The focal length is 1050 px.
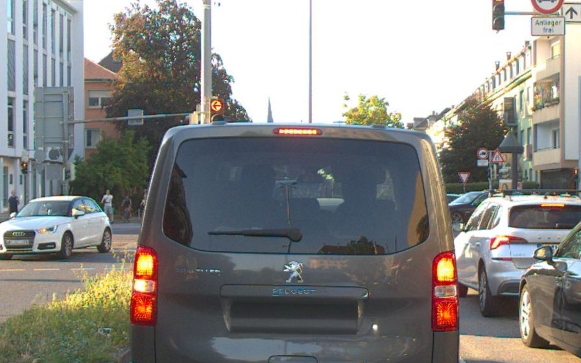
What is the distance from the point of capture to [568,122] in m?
66.3

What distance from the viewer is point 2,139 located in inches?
2734

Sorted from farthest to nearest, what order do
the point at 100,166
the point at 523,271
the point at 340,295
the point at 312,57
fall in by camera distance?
the point at 100,166, the point at 312,57, the point at 523,271, the point at 340,295

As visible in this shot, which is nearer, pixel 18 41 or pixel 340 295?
pixel 340 295

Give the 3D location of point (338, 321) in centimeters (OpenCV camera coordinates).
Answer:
(25, 70, 546)

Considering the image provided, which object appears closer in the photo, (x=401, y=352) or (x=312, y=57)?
(x=401, y=352)

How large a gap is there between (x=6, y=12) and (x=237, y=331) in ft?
224

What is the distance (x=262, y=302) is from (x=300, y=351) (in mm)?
315

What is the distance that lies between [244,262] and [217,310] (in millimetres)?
280

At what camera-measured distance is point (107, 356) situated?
8821 millimetres

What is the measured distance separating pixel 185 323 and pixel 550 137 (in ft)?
230

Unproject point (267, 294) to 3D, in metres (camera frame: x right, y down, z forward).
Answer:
(-0.12, 0.56, 5.49)

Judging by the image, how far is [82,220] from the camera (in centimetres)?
2578

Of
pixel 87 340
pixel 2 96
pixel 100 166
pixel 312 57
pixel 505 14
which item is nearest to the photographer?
pixel 87 340

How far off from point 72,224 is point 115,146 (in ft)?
178

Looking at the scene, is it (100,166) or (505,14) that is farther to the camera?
(100,166)

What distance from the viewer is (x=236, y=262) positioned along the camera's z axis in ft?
18.0

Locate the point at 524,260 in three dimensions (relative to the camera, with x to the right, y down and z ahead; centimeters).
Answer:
(294, 96, 1307)

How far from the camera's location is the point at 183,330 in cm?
547

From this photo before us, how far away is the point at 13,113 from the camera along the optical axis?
71259 mm

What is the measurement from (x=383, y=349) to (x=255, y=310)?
742mm

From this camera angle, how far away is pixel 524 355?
1017 centimetres

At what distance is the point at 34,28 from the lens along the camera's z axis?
75.0 m
